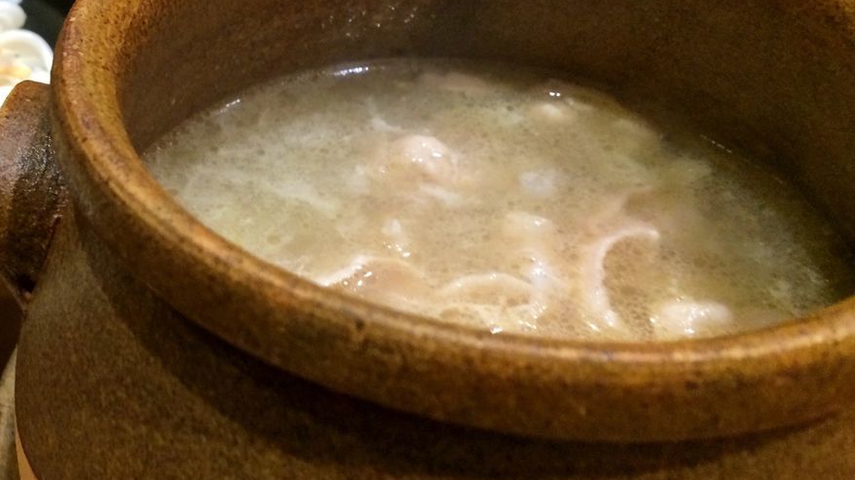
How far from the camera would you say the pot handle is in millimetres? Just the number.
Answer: 302
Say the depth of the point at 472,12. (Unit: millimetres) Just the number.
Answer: 370
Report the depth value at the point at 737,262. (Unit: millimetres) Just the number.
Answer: 342
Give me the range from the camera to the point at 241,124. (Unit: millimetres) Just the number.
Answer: 369
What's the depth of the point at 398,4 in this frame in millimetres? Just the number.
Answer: 369
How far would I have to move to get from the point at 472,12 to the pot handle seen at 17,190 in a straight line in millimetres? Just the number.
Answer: 129
